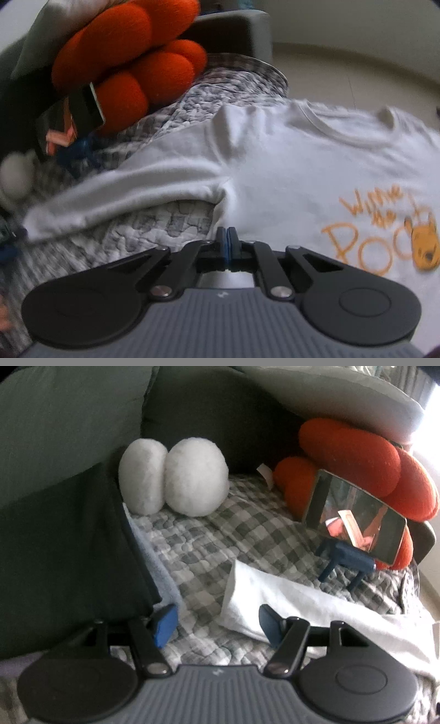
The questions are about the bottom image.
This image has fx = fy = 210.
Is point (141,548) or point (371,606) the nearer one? Point (141,548) is closest.
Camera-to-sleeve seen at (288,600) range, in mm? About 210 millimetres.
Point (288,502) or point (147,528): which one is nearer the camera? Closer: point (147,528)
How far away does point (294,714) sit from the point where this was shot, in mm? Its depth is about 41 millimetres.
